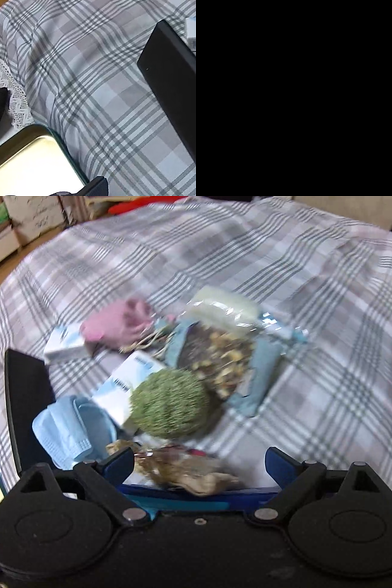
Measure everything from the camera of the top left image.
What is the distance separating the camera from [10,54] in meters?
0.47

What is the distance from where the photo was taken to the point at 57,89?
348 millimetres

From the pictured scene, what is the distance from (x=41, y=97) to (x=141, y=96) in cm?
16.2

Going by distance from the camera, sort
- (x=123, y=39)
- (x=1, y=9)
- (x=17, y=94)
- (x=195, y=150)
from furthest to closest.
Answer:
(x=1, y=9), (x=17, y=94), (x=123, y=39), (x=195, y=150)

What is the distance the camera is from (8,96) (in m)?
0.46

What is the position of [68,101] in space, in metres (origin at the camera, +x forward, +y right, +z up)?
(0.327, -0.039, -0.003)

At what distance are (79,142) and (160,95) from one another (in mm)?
117

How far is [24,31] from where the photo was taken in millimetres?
457

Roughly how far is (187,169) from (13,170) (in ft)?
0.86

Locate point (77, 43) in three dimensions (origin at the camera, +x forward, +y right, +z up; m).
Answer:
(0.354, -0.032, 0.078)

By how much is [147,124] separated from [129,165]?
4.9 centimetres

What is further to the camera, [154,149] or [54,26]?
[54,26]

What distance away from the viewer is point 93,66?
0.33 m

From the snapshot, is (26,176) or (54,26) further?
(54,26)

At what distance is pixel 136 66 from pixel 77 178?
0.549 ft

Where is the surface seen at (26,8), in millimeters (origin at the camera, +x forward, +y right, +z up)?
(493, -161, 188)

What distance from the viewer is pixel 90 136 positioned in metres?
0.30

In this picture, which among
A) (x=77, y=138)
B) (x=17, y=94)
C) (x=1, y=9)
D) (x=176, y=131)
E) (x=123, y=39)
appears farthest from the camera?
(x=1, y=9)

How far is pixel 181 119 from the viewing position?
236mm

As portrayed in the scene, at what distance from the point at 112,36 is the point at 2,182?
0.27m

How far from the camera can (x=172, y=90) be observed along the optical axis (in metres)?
0.24

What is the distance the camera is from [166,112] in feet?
0.85
